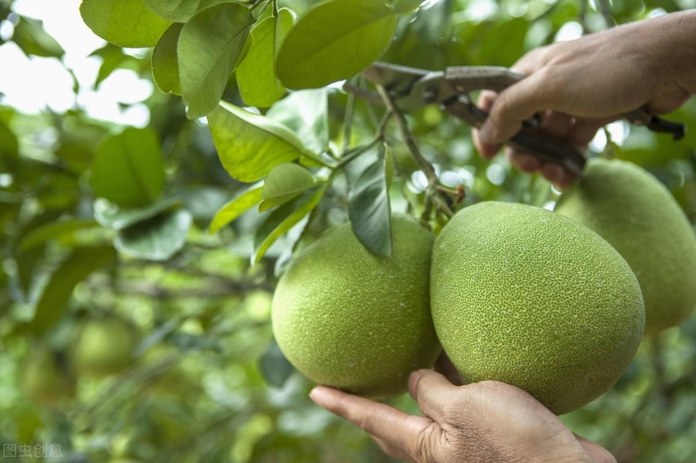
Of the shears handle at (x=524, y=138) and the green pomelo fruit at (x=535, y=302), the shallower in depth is the green pomelo fruit.
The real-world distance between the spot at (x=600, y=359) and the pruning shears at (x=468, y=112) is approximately 20.7 centimetres.
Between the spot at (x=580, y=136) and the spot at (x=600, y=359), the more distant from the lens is the spot at (x=580, y=136).
